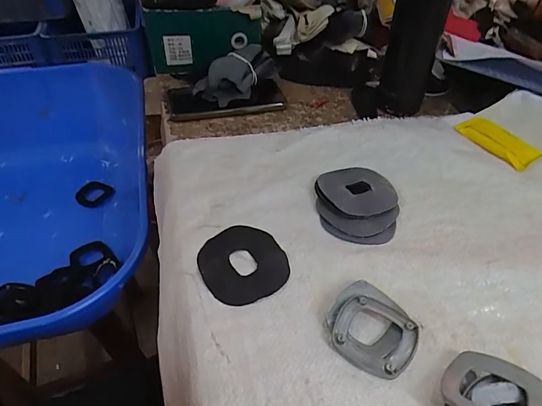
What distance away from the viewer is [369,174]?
0.456 m

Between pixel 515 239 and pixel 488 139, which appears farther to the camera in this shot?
pixel 488 139

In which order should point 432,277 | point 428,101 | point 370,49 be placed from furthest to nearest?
point 370,49 > point 428,101 > point 432,277

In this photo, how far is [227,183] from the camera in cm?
43.5

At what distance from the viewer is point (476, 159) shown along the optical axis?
491mm

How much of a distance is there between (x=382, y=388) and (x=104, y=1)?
185.6 centimetres

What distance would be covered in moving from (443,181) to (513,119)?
6.82 inches

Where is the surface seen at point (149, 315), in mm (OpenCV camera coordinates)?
(-359, 334, 1167)

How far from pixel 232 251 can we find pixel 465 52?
466 millimetres

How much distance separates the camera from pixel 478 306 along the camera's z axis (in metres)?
0.340

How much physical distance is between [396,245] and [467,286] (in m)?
0.071

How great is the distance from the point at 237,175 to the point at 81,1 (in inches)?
62.67

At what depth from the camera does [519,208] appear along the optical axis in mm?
435

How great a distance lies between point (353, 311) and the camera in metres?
0.324

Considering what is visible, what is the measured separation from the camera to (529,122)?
1.724 ft

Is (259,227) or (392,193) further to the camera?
(392,193)

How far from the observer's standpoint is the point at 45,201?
0.772 meters

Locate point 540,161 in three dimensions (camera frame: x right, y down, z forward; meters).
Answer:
(0.334, -0.051, 0.490)

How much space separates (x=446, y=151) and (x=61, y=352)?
1.043 meters

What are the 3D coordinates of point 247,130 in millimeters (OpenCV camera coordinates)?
(-31, -98, 532)

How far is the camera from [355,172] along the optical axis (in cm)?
45.8

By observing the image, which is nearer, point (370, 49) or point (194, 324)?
point (194, 324)

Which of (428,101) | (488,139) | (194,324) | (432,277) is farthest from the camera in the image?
(428,101)
